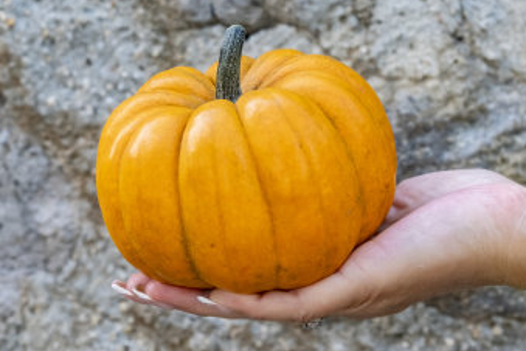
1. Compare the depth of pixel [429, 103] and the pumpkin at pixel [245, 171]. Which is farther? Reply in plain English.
Of pixel [429, 103] and the pumpkin at pixel [245, 171], the camera is farther from pixel [429, 103].
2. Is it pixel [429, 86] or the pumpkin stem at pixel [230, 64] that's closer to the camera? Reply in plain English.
Out of pixel [429, 86] and the pumpkin stem at pixel [230, 64], closest to the camera is the pumpkin stem at pixel [230, 64].
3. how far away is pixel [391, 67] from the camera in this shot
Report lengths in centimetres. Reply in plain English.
The camera is separated from pixel [391, 67] by 73.4 centimetres.
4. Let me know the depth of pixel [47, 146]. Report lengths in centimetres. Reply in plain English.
From the lens, pixel [47, 146] is about 75.6 centimetres away.
